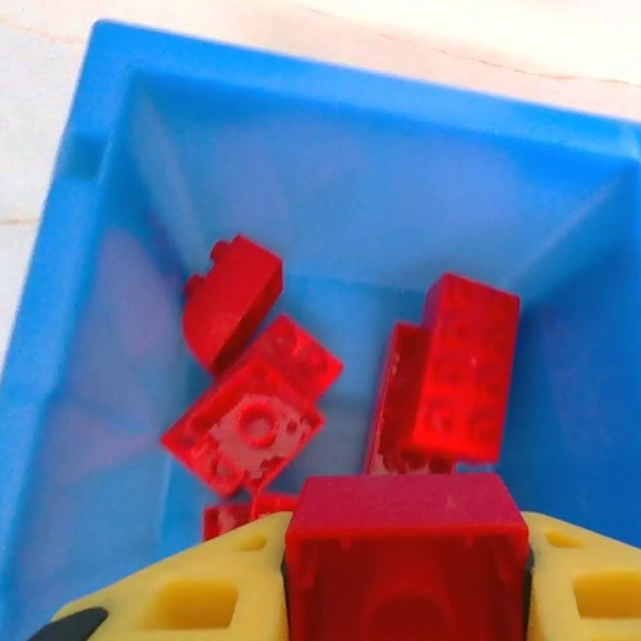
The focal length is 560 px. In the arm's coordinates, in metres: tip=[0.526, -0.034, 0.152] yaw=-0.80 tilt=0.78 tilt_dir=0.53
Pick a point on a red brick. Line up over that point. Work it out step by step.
Red brick: at (407, 552)
Spot straight below the gripper: (409, 544)
Offset right in the image ≈ -0.006 m
Offset up in the image ≈ 0.000 m
Image right, in the arm's axes = (cos(yaw), sin(yaw)) = (cos(-0.80), sin(-0.80)) = (0.697, -0.717)
Image up, in the arm's axes = (-sin(yaw), cos(yaw)) = (0.717, 0.697)
Move = offset right * image right + offset up * image up = -0.006 * (0.697, -0.717) + 0.000 * (0.717, 0.697) = (-0.004, 0.004) m
Target = tip + move = (0.526, -0.034) + (-0.004, 0.004) = (0.522, -0.030) m
Length of the move = sqrt((-0.004)^2 + 0.004^2) = 0.006 m
Lined up already (within 0.02 m)? 0.006 < 0.02, so yes
